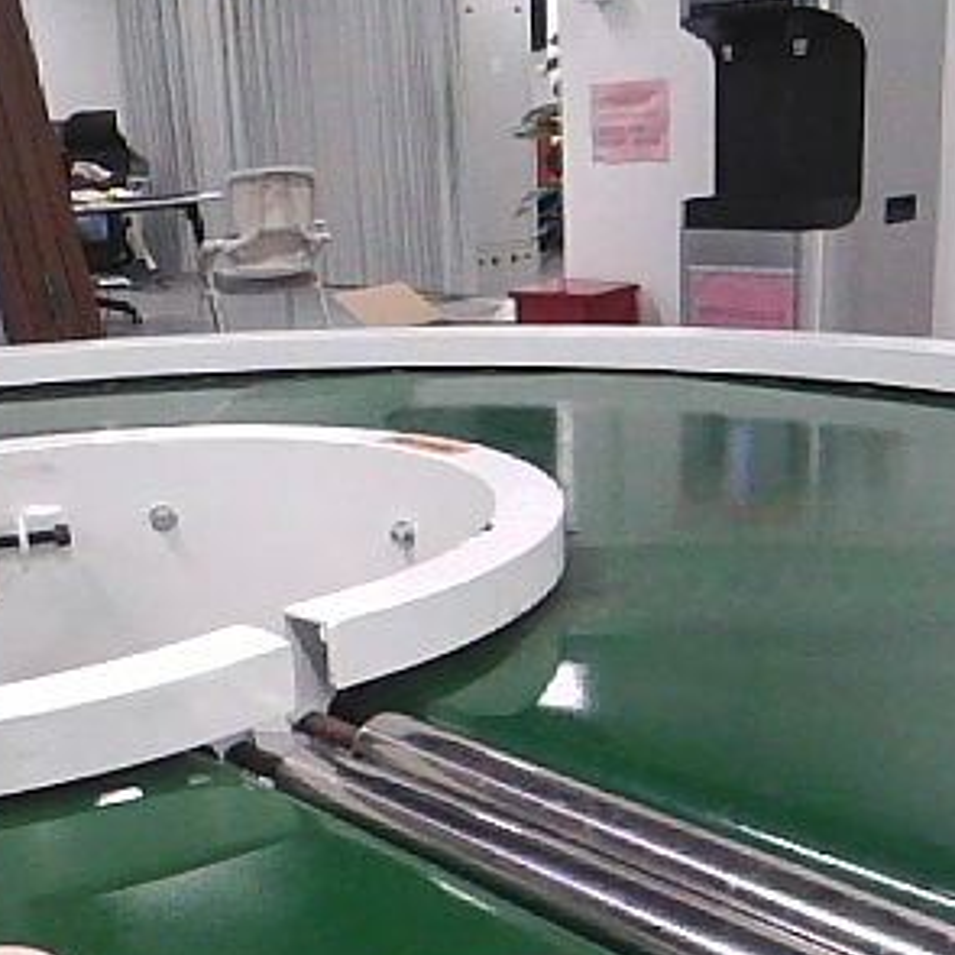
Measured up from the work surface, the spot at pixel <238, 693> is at 25 mm.
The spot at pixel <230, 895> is 0 mm above the work surface.
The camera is 255 mm above the work surface.
